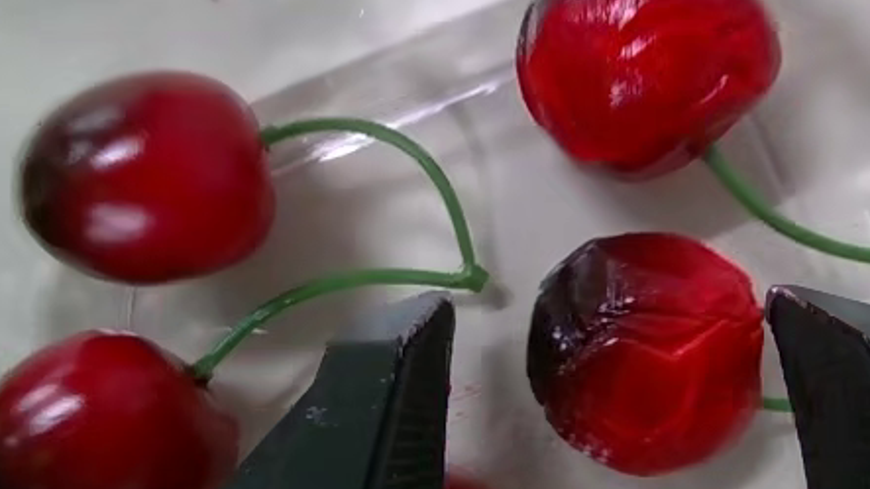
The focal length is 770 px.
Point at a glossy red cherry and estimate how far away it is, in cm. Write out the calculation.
Pixel: (144, 177)
Opposite edges: (124, 79), (162, 280)
Apparent size = sqrt((162 - 124)^2 + (280 - 79)^2) = 205 px
Actual size: about 2.5 cm
Distance = focal length * actual size / apparent size = 770 * 2.5 / 205 = 9.4 cm
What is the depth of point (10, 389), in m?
0.091
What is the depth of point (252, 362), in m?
0.111
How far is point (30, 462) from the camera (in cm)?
8.7
